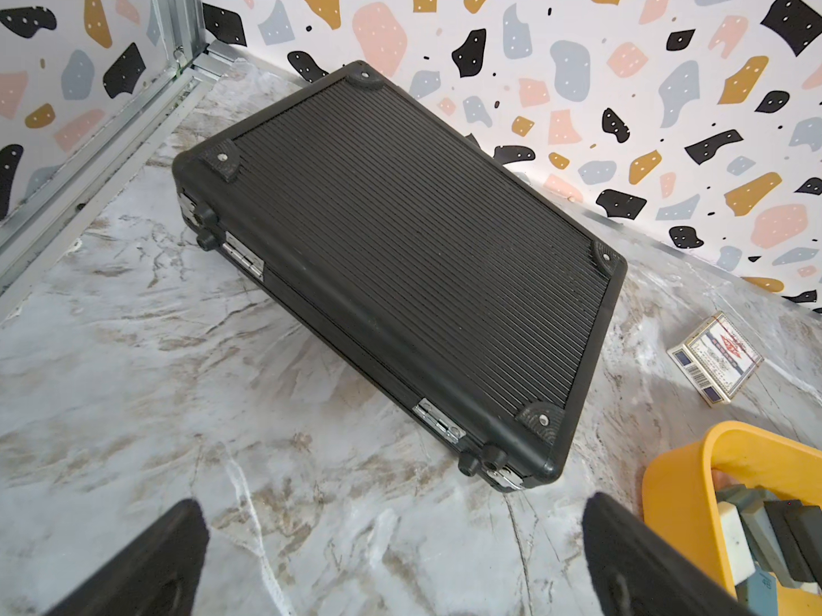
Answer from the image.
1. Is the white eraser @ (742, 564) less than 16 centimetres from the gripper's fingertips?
no
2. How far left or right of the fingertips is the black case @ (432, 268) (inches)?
Maybe 1 inch to the right.
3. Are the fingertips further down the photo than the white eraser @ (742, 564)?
No.
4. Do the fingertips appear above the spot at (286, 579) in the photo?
Yes.
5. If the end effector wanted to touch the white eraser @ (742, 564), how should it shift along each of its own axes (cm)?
You'd move 23 centimetres right, 18 centimetres down and 9 centimetres forward.
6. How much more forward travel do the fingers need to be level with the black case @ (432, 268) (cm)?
Estimated 17 centimetres.
